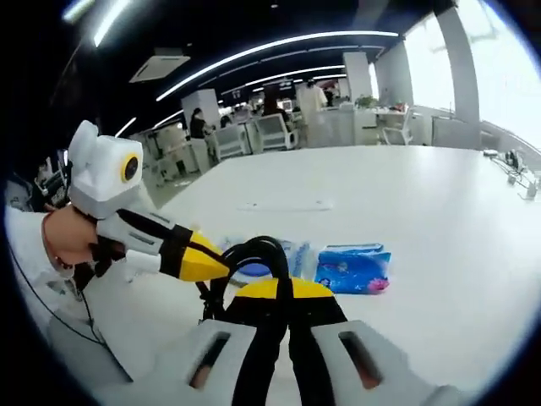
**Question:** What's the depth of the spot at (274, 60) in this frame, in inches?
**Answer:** approximately 177.1 in

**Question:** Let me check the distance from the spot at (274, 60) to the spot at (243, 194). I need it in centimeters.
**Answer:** approximately 581.9 cm

